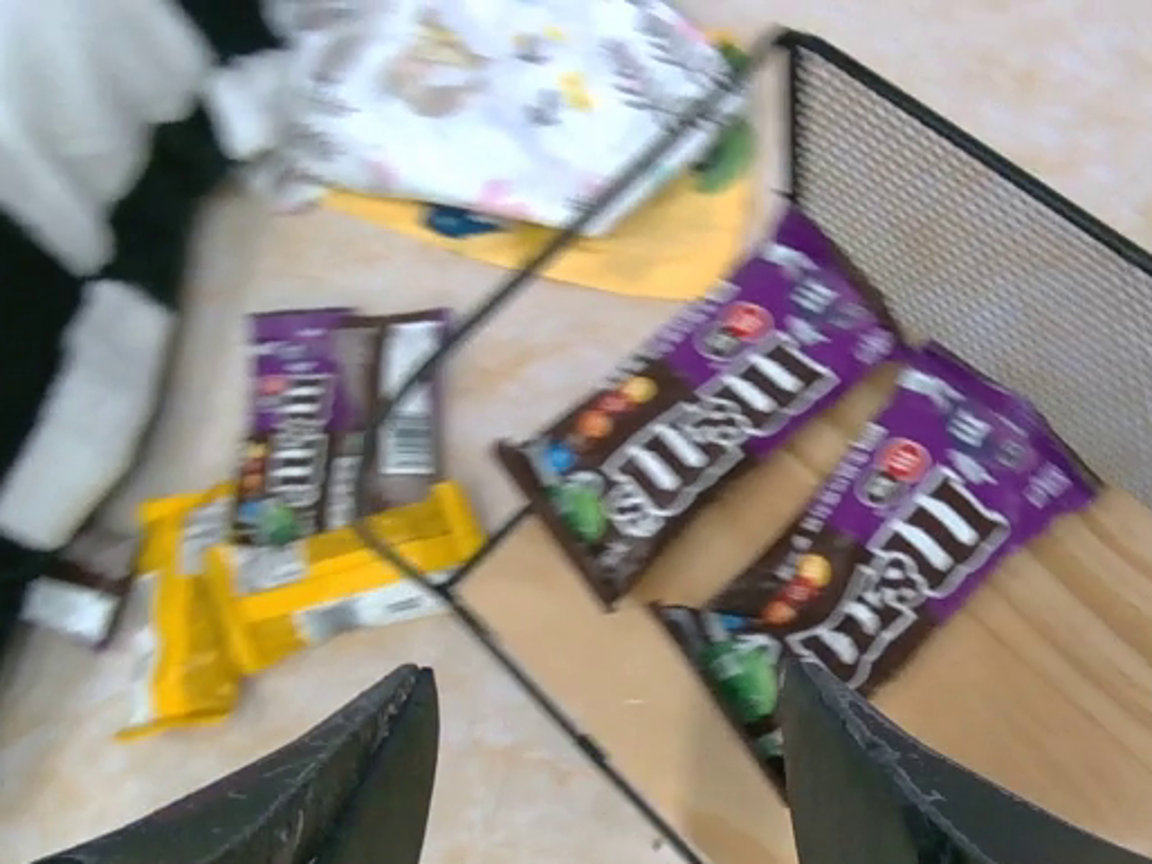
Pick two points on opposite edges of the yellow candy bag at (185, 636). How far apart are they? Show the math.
Physical size ≈ 11.9 cm
Edges: (177, 724), (200, 492)
Size in the image = √((200 - 177)² + (724 - 492)²) = 233 px
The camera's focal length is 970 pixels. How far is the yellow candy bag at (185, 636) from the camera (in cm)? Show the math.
Depth = focal length × physical size / size in the image = 970 × 11.9 / 233 = 49.5 cm
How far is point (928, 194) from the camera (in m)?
0.232
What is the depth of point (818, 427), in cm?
27.0
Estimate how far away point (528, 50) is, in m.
0.531
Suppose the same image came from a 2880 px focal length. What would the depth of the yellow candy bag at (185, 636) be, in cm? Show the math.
Depth = focal length × physical size / size in the image = 2880 × 11.9 / 233 = 147.1 cm
